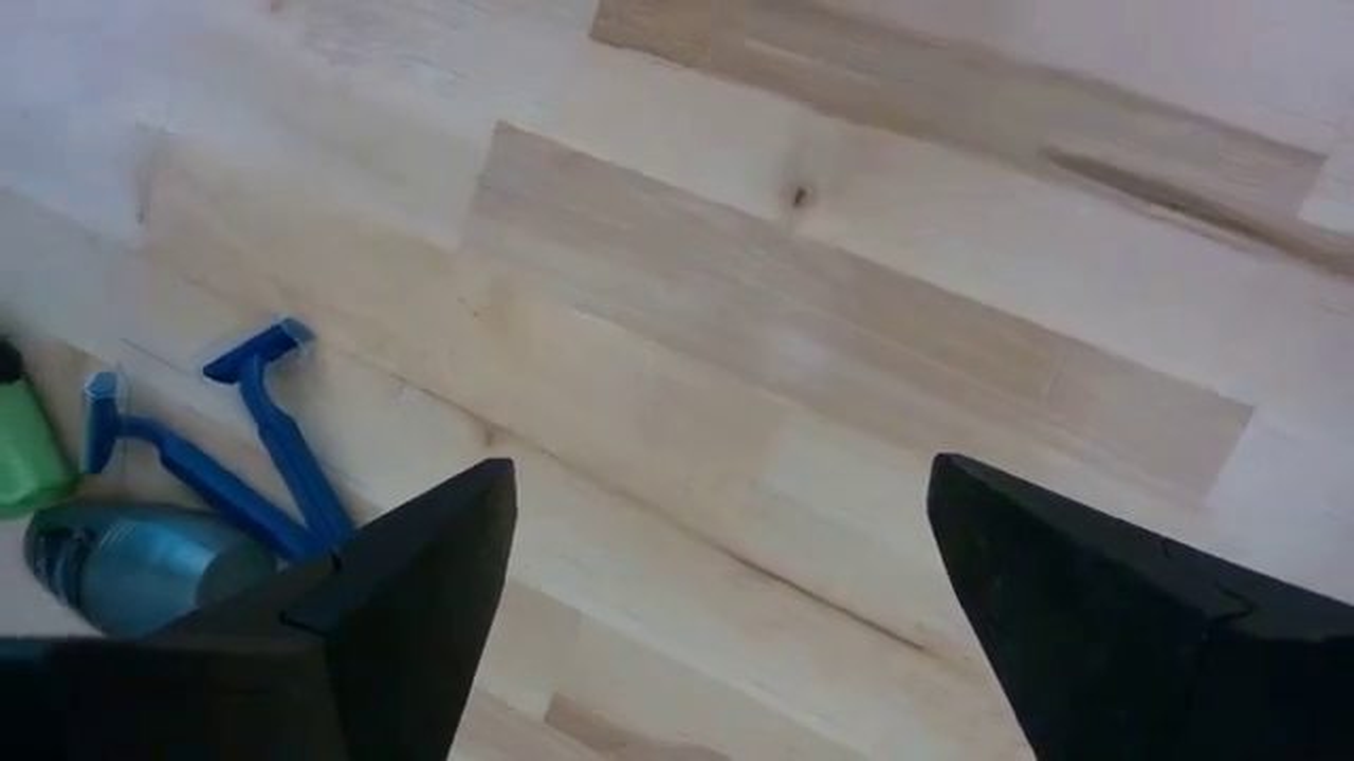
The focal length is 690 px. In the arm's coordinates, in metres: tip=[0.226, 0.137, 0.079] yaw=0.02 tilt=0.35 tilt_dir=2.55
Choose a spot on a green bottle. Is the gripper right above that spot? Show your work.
Green bottle: at (34, 468)
Spot straight below the gripper: (803, 397)
Offset right in the image ≈ -0.285 m
Offset up in the image ≈ -0.040 m
Image right, in the arm's axes = (cos(yaw), sin(yaw)) = (cos(0.02), sin(0.02)) = (1.000, 0.020)
Image up, in the arm's axes = (-sin(yaw), cos(yaw)) = (-0.020, 1.000)
Move = offset right × image right + offset up × image up = -0.285 × (1.000, 0.020) + (-0.040) × (-0.020, 1.000) = (-0.284, -0.046) m
Target = tip + move = (0.226, 0.137) + (-0.284, -0.046) = (-0.058, 0.091) m
Length of the move = √((-0.284)² + (-0.046)²) = 0.288 m
Lined up (within 0.02 m)? 0.288 ≥ 0.02, so no
